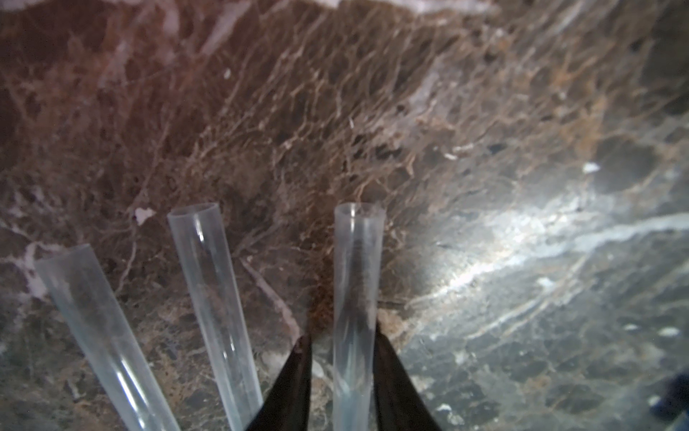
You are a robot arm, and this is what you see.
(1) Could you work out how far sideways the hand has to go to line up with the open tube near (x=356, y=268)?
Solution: Right by 6 mm.
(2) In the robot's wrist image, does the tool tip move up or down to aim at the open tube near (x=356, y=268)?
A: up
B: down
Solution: A: up
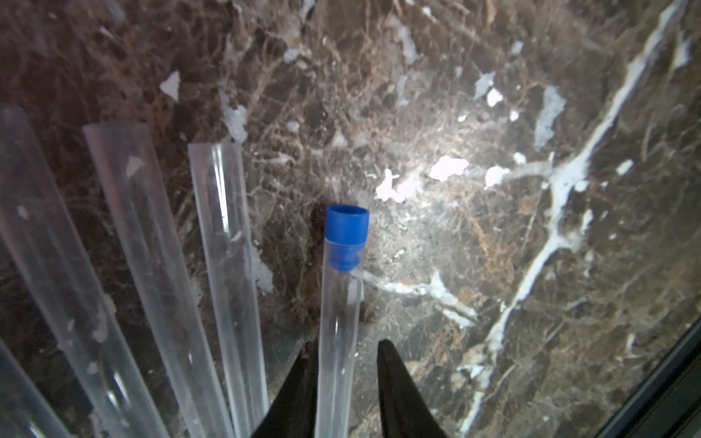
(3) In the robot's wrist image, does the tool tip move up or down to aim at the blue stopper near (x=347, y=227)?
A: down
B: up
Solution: B: up
